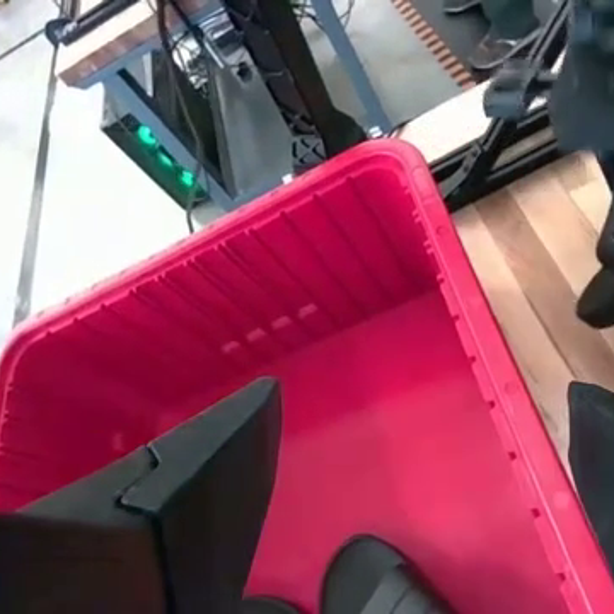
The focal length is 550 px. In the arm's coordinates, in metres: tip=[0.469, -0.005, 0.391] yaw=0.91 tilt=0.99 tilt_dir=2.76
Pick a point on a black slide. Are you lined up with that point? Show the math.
Black slide: pixel (374, 585)
Going straight down, the gripper lands at: (570, 563)
Error right in the image: about -0.168 m
Error up in the image: about 0.017 m (measured in the arm's xy plane; from this camera angle, the point appears below the landing spot)
Image right, in the arm's axes = (cos(yaw), sin(yaw)) = (cos(0.91), sin(0.91)) = (0.614, 0.790)
Image up, in the arm's axes = (-sin(yaw), cos(yaw)) = (-0.790, 0.614)
Move = error right * image right + error up * image up = -0.168 * (0.614, 0.790) + 0.017 * (-0.790, 0.614) = (-0.117, -0.122) m
Goal = tip + move = (0.469, -0.005) + (-0.117, -0.122) = (0.352, -0.127) m
Distance to move = sqrt((-0.117)^2 + (-0.122)^2) = 0.169 m
Lined up (within 0.02 m)? 0.169 >= 0.02, so no
